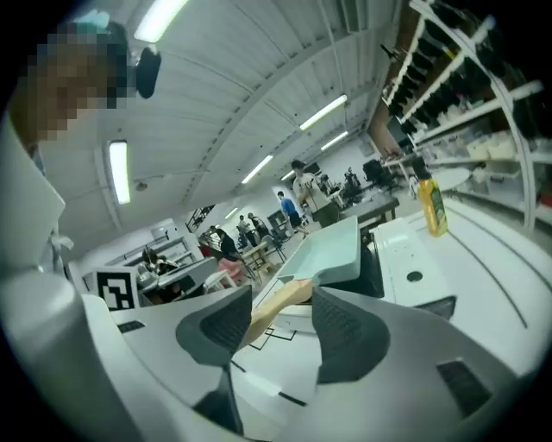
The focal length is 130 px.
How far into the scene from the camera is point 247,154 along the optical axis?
3.490 meters

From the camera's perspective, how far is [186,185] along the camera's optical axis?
307.9 centimetres

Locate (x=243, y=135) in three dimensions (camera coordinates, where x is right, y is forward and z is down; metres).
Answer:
(-0.801, 2.632, -2.043)

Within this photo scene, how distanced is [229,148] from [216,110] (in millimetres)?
1227

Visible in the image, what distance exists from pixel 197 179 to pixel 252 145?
175.3cm

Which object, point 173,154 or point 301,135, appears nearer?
point 173,154

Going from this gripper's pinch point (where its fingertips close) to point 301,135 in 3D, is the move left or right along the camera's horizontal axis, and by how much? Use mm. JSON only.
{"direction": "right", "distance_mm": 738}

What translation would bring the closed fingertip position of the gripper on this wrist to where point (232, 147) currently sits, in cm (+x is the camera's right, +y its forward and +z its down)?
(-111.4, 272.2, -191.3)

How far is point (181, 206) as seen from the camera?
11.964 feet

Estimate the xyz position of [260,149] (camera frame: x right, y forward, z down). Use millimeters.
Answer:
(-528, 3662, -2248)

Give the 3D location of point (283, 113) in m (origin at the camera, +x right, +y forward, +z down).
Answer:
(0.123, 2.519, -2.571)

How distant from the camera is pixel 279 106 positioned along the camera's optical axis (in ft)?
7.341

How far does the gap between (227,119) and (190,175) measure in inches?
67.66

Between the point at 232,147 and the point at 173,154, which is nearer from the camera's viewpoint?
the point at 173,154

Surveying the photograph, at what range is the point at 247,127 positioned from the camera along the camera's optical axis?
8.057 feet

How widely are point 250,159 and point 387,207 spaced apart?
12.980 feet

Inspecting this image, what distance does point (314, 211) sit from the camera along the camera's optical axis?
7.068 ft

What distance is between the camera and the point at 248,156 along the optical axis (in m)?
3.680

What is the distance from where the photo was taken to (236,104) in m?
1.732

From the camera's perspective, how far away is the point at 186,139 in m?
1.821

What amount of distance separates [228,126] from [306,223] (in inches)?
221.78

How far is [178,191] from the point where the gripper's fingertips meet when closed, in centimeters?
414.2

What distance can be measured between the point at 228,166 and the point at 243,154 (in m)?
0.591
